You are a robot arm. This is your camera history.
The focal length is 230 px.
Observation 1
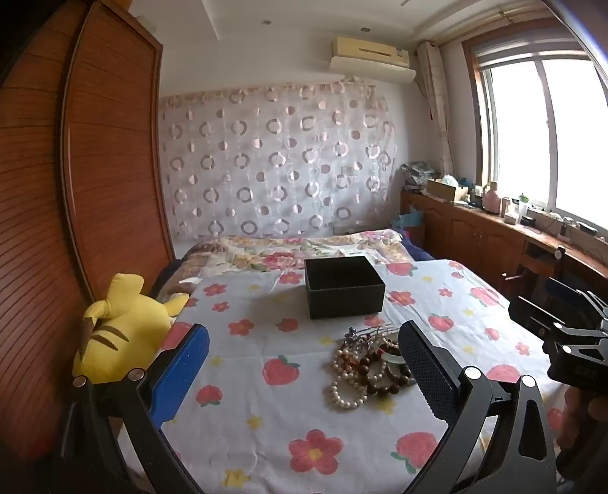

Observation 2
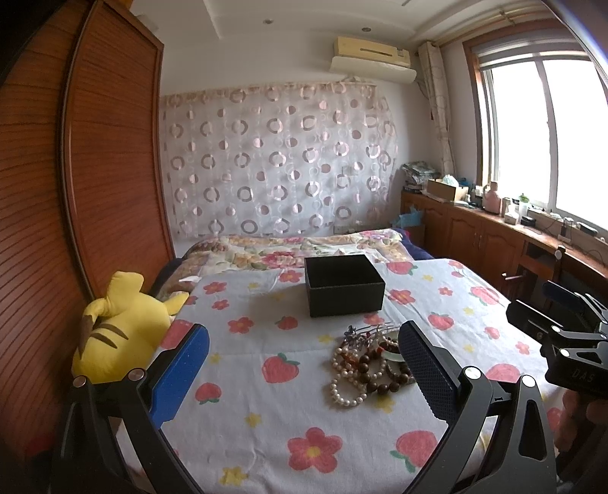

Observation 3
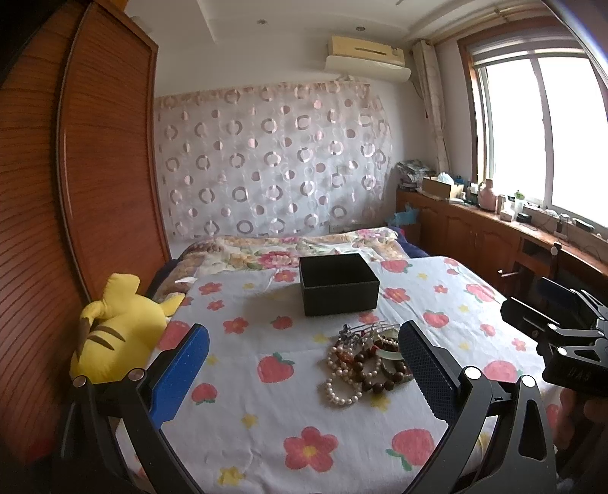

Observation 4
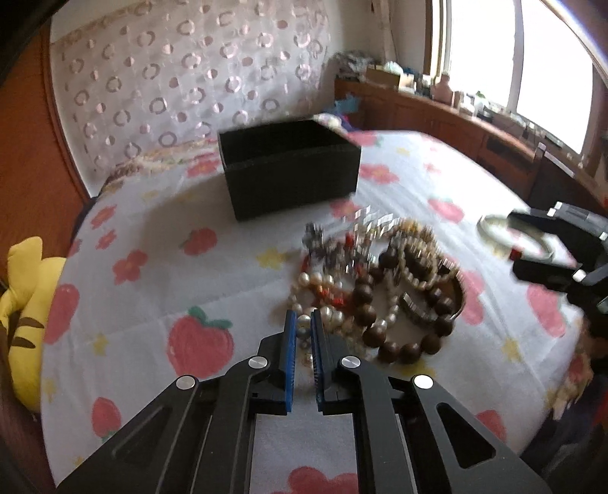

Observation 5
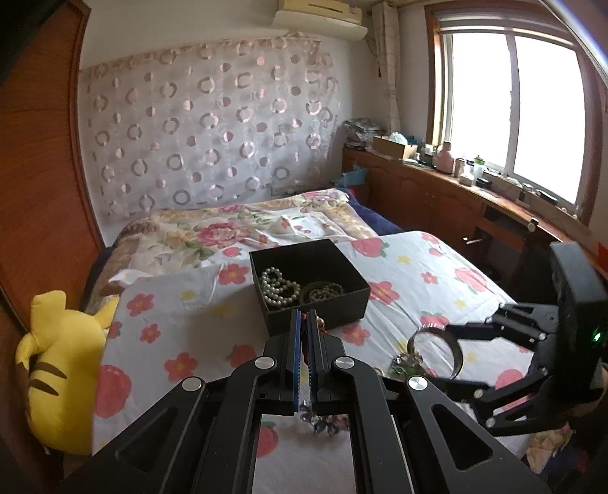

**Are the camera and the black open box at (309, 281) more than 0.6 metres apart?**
no

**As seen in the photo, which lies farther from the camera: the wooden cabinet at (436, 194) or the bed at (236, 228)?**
the wooden cabinet

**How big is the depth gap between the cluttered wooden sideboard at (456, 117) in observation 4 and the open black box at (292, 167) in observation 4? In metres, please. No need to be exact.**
0.8 metres

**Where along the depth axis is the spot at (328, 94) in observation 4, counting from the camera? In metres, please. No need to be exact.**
1.8 metres

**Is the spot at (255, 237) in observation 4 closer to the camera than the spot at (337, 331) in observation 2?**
yes

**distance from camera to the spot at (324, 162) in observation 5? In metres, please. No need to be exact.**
2.1 metres

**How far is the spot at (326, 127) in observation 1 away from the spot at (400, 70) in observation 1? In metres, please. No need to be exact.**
1.0 metres

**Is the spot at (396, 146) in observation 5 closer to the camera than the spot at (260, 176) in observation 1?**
yes

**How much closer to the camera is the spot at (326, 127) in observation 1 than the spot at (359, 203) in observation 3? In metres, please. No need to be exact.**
0.3 metres

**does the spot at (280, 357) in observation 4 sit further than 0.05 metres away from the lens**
yes

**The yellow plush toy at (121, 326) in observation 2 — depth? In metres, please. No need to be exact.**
0.5 metres

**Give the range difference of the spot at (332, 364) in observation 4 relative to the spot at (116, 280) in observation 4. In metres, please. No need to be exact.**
-0.1 metres

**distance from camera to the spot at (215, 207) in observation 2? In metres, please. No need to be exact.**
2.1 metres

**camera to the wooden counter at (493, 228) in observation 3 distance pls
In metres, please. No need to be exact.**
1.1 metres

